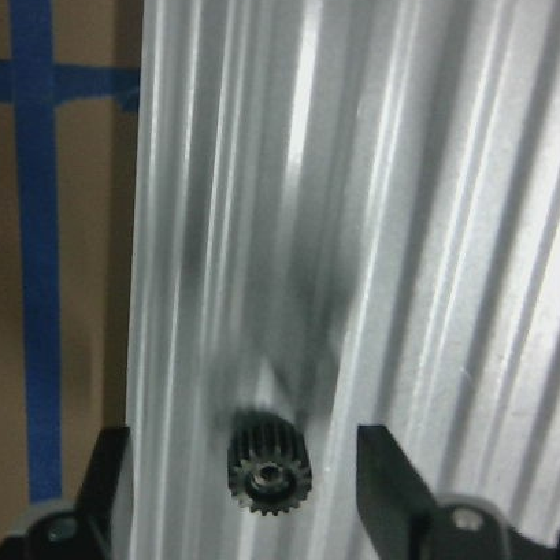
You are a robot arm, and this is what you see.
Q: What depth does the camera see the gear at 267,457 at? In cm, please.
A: 15.7 cm
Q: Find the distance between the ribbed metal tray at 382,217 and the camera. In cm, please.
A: 14.8 cm
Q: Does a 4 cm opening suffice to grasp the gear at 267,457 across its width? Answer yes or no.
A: Yes
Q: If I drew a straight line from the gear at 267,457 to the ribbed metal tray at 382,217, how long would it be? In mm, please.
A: 66 mm
